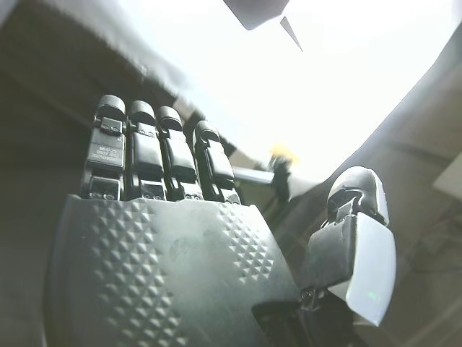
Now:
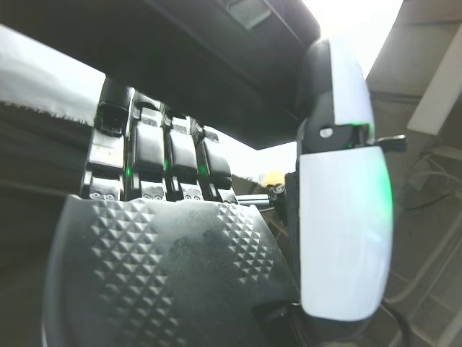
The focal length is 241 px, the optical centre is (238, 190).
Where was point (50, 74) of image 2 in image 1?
[118, 5]
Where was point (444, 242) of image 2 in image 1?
[449, 315]
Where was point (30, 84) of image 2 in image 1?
[100, 8]
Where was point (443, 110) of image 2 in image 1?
out of view
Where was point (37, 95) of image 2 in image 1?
[101, 20]
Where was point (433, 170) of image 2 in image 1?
[451, 236]
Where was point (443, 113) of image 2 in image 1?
out of view
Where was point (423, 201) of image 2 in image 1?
[434, 266]
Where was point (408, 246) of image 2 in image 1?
[409, 310]
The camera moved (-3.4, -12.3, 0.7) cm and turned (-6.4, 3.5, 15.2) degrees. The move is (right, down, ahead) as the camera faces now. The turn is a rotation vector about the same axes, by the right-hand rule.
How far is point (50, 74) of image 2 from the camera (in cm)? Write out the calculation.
In image 1: (118, 5)
Lens distortion: too large to triangulate
Depth by eye ≈ 34.8 cm
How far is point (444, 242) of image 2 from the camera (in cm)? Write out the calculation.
In image 1: (449, 315)
Lens distortion: too large to triangulate
Depth by eye ≈ 198.0 cm
